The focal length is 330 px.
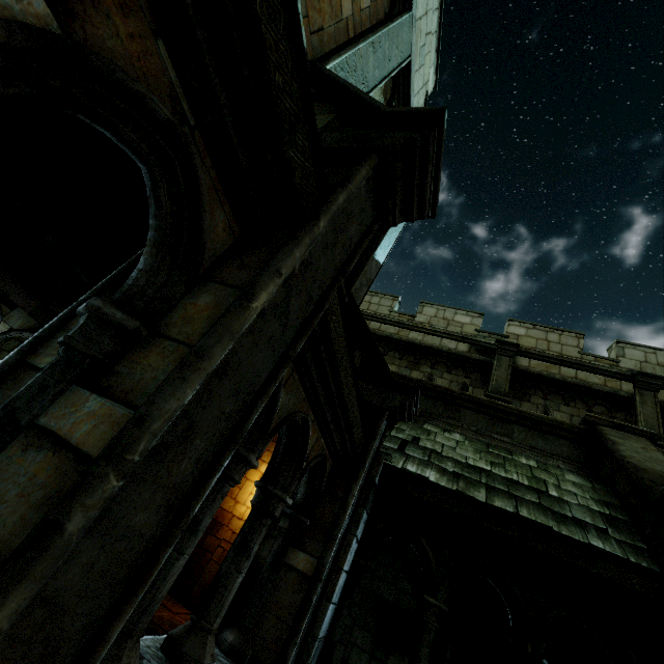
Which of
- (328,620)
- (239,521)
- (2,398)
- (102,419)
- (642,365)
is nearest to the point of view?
(102,419)

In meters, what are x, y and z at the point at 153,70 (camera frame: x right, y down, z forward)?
(-0.60, -0.88, 1.12)

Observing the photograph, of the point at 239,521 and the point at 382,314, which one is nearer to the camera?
the point at 239,521

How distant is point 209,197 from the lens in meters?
1.45

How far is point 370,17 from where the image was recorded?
474cm

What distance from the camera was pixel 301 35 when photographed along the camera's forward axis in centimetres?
127

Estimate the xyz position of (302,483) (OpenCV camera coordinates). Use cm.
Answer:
(-34, 174, 381)

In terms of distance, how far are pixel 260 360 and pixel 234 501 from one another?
8.74 meters

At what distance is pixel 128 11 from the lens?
101 centimetres

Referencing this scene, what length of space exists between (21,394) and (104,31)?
1.16 meters

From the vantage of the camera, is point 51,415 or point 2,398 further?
point 2,398

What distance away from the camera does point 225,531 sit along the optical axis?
822 centimetres

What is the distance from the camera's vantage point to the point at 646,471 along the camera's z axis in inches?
163

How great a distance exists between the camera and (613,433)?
17.3 feet

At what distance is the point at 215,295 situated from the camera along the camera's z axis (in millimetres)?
1384

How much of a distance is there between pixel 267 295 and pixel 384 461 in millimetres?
3806

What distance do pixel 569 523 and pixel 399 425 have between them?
7.99 feet

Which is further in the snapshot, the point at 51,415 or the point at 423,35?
the point at 423,35

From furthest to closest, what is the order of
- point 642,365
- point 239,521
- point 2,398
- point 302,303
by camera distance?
point 642,365, point 239,521, point 302,303, point 2,398

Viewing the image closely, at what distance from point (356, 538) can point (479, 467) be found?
2.03 m

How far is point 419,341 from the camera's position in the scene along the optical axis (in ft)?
36.7

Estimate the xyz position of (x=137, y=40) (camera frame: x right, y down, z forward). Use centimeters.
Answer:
(-62, -92, 105)

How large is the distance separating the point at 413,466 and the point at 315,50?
17.2 ft
